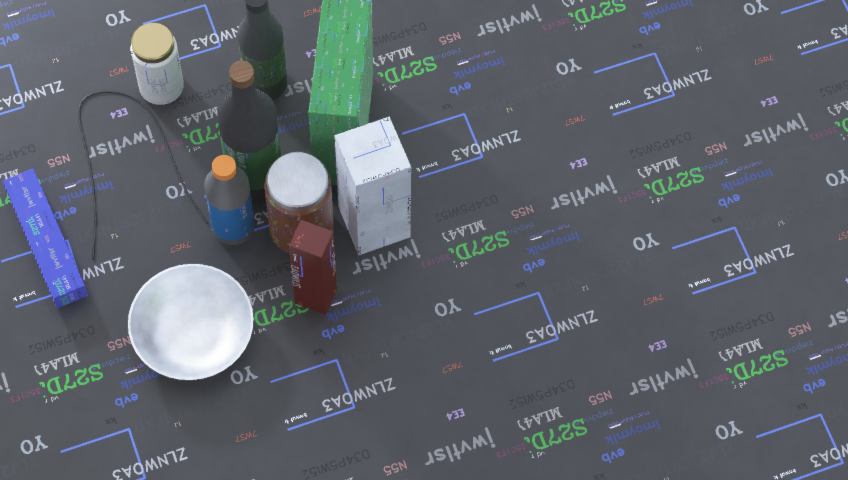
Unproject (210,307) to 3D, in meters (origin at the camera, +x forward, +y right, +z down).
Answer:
(2.969, -0.281, 0.089)

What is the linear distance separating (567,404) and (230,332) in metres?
0.45

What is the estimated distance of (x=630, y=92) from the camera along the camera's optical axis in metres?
3.11

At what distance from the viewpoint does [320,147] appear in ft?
9.66

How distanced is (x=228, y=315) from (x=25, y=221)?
29.8 cm

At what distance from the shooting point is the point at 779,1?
3174 millimetres

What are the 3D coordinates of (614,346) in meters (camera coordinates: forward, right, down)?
(2.958, 0.250, 0.140)

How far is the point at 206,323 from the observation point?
9.711ft

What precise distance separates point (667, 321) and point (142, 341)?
0.69 metres

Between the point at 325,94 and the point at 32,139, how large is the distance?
459 millimetres

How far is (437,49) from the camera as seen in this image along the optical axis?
123.47 inches

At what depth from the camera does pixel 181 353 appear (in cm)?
294.2

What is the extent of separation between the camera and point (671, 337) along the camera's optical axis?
2.96m

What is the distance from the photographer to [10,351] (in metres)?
2.94

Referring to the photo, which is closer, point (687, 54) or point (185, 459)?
point (185, 459)

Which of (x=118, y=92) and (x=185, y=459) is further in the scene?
(x=118, y=92)

